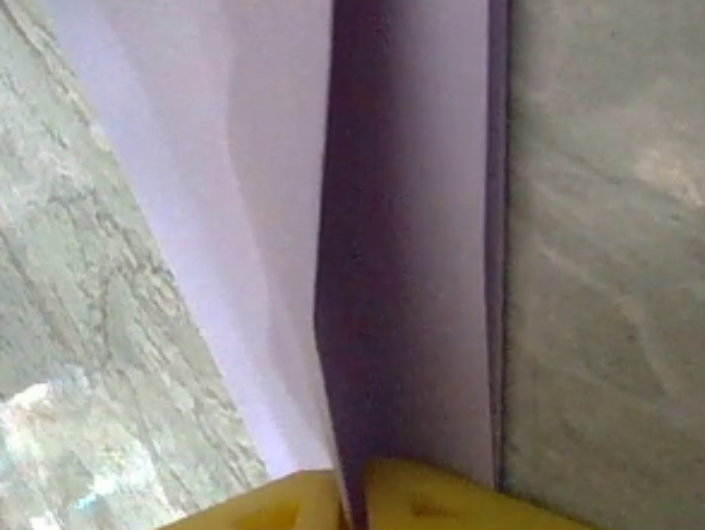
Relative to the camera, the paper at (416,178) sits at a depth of 8 cm.
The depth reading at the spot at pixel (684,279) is 6 cm.
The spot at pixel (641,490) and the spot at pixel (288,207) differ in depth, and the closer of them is the spot at pixel (641,490).
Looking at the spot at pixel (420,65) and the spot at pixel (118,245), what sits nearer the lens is the spot at pixel (420,65).
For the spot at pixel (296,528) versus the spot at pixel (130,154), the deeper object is the spot at pixel (130,154).
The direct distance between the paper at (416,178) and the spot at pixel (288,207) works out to 2 cm.
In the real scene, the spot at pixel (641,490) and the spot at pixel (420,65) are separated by 4 cm, point to point.
